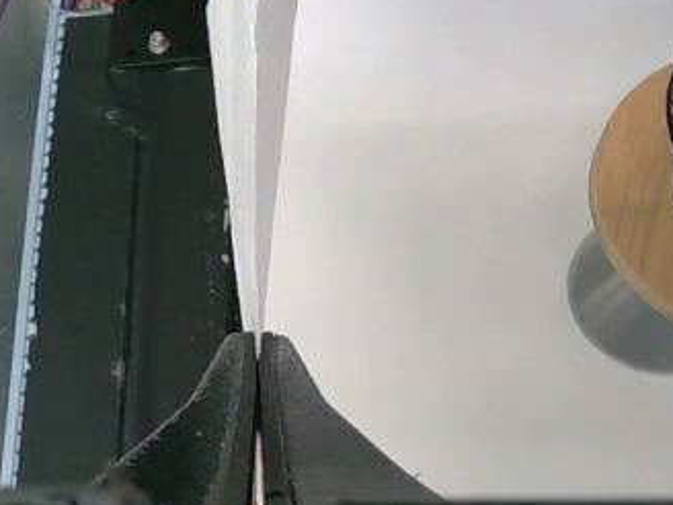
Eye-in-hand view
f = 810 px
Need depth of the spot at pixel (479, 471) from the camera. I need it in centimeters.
It's roughly 41.9 centimeters from the lens.
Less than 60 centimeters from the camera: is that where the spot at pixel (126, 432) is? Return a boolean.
True
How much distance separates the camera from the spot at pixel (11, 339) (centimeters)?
It's 46.3 centimeters away.
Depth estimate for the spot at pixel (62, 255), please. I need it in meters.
The depth is 0.478 meters.
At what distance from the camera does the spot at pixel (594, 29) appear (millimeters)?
500 millimeters from the camera.
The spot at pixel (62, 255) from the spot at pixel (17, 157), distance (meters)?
I get 0.080 meters.
